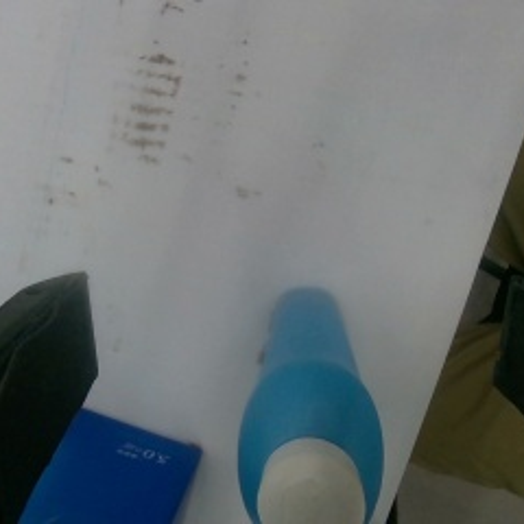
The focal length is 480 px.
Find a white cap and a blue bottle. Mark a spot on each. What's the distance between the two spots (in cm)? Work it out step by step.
White cap: pixel (308, 494), depth ≈ 13.8 cm
Blue bottle: pixel (308, 453), depth ≈ 14.5 cm
Offset in the image plane ≈ 0.9 cm
Depth offset = 14.5 - 13.8 = 0.7 cm
Straight-line distance = sqrt(offset in the image plane^2 + depth offset^2) = sqrt(0.9^2 + 0.7^2) = 1.1 cm
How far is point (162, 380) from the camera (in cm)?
34.3
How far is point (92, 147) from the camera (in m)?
0.329
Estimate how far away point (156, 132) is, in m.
0.323
